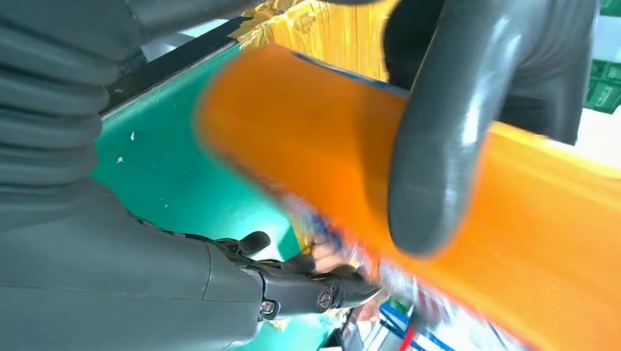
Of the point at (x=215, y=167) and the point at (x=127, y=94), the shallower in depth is the point at (x=127, y=94).
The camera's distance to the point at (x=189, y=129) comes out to 235 mm.
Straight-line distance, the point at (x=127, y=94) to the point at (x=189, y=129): 49 mm.
